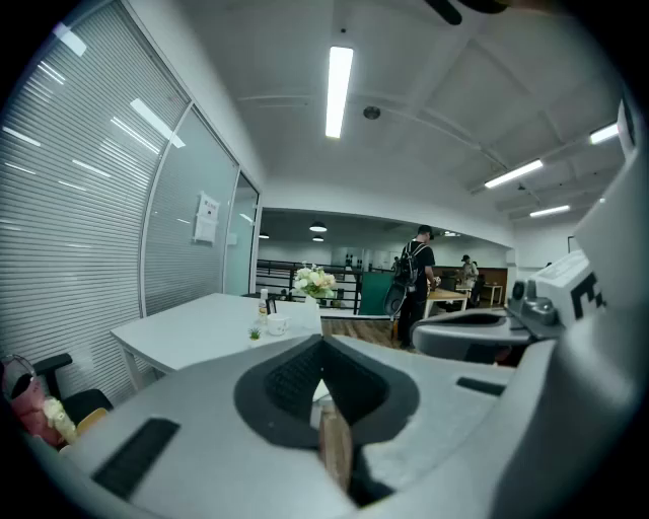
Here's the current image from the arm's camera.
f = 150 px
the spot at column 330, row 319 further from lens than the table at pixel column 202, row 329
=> Yes
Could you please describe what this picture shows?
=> A wide-angle view from a robot or gripper camera shows a bright office-like room with a white table holding flowers and a mug, frosted glass panels on the left, and a person in dark clothes standing in the background.
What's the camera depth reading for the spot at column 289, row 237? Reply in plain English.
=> 4.49 meters.
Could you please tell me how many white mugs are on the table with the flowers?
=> There is one white mug on the table.
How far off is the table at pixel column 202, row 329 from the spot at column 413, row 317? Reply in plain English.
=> It comes to 2.36 meters.
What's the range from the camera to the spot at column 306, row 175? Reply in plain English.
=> Its depth is about 2.89 meters.
